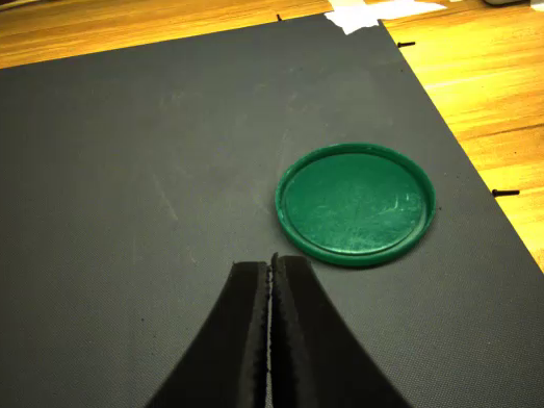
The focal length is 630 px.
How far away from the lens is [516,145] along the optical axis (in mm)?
360

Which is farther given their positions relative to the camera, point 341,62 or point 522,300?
point 341,62

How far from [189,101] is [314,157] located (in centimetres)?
11.1

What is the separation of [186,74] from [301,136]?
0.375ft

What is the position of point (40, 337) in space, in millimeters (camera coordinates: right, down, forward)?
(-110, 64, 301)

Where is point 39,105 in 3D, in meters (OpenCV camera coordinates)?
(-0.160, -0.067, 0.437)

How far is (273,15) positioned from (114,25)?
0.133 meters

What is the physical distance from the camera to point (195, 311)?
301 mm

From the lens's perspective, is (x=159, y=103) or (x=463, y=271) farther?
(x=159, y=103)

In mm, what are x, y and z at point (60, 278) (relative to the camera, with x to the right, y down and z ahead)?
(-109, 38, 326)

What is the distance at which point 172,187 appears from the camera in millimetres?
365

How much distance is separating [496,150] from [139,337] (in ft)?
0.718

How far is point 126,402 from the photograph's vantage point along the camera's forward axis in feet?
0.891

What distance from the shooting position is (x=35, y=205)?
368 millimetres

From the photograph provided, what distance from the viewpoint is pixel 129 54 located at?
476mm

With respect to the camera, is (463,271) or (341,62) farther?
(341,62)

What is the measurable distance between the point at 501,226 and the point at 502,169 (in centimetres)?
4.5

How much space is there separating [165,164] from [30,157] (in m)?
0.088

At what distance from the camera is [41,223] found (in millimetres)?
356

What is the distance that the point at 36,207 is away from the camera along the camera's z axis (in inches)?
14.41

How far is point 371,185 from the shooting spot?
33.9 cm
